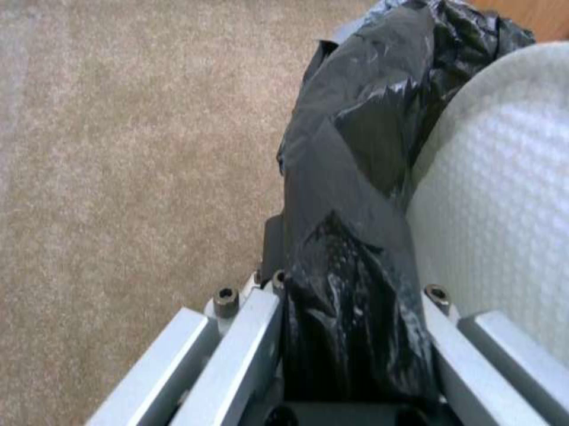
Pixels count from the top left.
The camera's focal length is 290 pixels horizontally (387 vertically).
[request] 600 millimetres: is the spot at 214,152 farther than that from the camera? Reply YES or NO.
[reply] NO
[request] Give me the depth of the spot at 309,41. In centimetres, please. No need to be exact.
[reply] Somewhere near 59 centimetres.
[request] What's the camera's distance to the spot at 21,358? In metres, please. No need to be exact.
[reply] The spot at 21,358 sits about 0.30 metres away.
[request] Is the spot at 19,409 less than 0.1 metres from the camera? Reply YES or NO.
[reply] NO
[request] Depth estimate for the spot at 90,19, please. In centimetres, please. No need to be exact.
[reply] Somewhere near 50 centimetres.
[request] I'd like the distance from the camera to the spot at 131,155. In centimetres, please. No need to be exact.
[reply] 42 centimetres.
